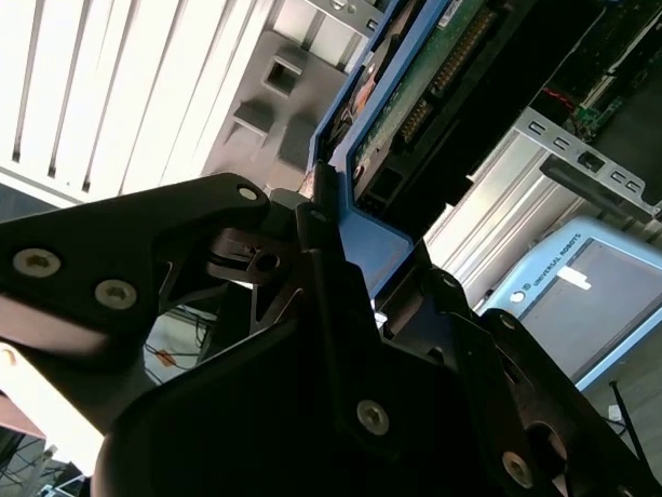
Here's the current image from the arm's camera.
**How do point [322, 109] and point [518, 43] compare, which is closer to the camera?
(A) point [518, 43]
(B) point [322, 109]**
(A)

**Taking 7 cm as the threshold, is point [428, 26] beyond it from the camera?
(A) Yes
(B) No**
(A)

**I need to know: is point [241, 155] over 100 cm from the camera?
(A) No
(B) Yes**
(A)

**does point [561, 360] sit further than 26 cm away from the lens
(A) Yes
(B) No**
(A)

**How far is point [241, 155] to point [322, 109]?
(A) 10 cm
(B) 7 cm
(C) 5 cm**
(A)

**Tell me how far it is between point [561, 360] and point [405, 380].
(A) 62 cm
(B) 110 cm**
(A)

